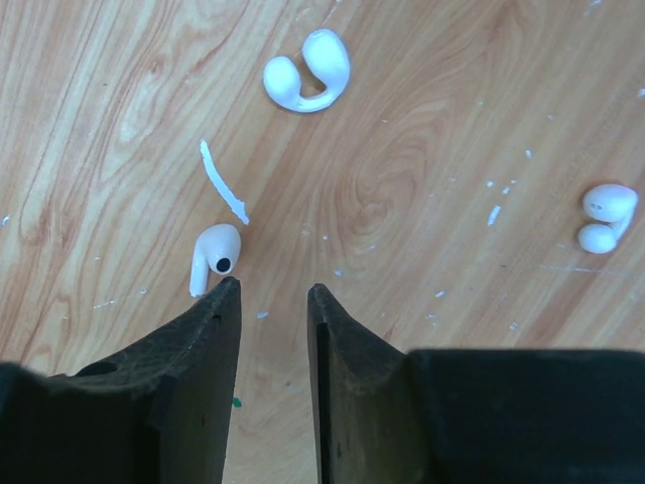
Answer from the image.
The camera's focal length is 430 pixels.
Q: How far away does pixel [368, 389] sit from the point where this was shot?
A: 4.5cm
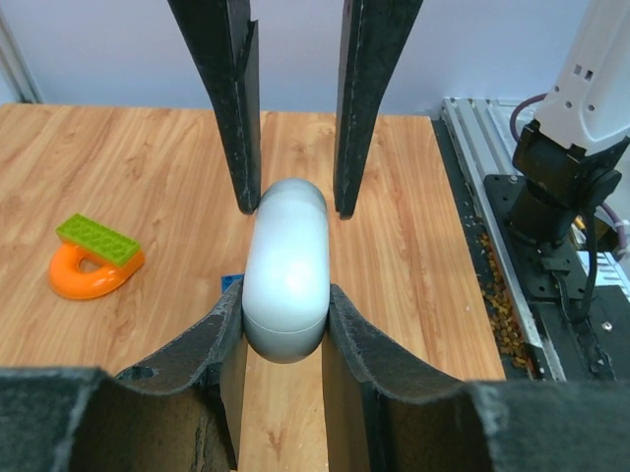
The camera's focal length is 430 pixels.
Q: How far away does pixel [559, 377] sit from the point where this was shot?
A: 39.8cm
